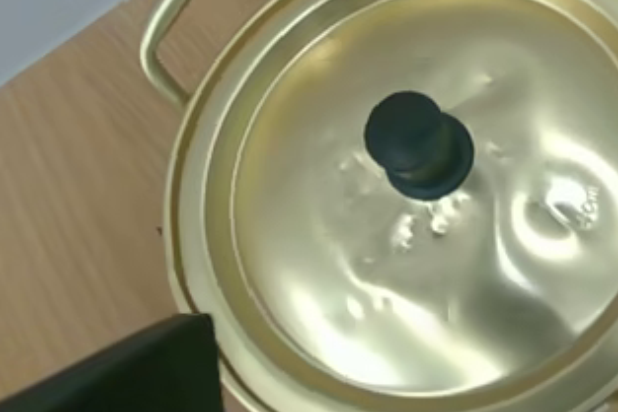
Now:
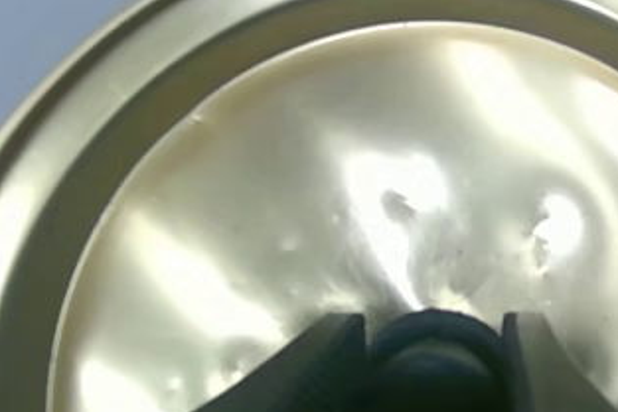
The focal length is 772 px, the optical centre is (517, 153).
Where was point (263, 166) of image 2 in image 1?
out of view
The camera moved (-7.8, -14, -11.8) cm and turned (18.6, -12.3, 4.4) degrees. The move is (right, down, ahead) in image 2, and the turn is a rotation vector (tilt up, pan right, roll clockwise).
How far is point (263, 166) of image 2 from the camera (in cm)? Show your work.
Match in image 1: out of view, so can't triangulate
Estimated depth: about 15.2 cm
